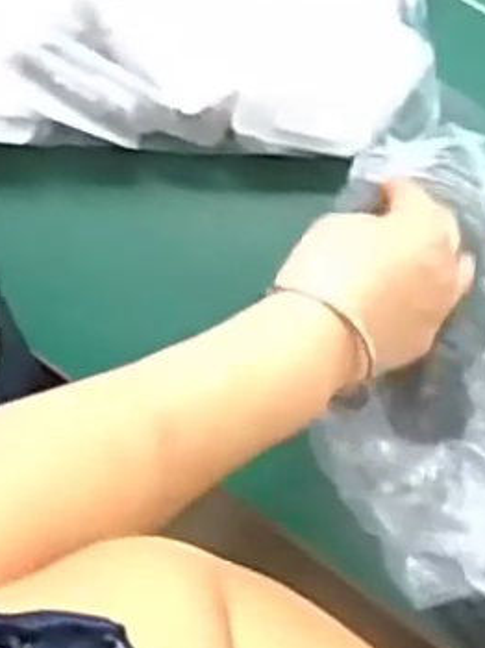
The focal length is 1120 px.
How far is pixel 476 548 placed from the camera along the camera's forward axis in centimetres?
50.9

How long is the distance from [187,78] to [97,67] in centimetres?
4.8

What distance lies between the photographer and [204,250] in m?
0.626

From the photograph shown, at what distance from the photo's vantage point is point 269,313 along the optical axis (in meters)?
0.468

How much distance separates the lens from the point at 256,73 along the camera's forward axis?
1.833 ft

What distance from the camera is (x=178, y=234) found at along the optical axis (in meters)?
0.621

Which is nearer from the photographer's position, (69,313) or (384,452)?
(384,452)

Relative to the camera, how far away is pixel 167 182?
611mm

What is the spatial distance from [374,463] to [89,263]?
190 millimetres

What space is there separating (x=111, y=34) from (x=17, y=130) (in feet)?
0.232

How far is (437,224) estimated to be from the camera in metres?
0.511

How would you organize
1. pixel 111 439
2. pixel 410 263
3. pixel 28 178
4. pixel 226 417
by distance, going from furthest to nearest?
1. pixel 28 178
2. pixel 410 263
3. pixel 226 417
4. pixel 111 439

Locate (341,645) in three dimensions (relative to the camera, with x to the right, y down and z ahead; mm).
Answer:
(29, 92, 333)

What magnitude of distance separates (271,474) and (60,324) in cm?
14.1

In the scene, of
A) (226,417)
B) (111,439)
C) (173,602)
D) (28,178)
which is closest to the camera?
(173,602)

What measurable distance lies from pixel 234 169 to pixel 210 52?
0.260 ft

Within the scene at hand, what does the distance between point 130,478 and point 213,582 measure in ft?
0.249

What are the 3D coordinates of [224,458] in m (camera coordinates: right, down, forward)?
(-0.007, 0.051, 0.438)

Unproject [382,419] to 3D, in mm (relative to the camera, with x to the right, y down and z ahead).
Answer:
(68, 46, 554)

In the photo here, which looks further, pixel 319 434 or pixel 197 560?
pixel 319 434

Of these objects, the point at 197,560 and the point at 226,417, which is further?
the point at 226,417

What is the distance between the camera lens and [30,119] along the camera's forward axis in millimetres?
575

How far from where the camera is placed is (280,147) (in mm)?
574
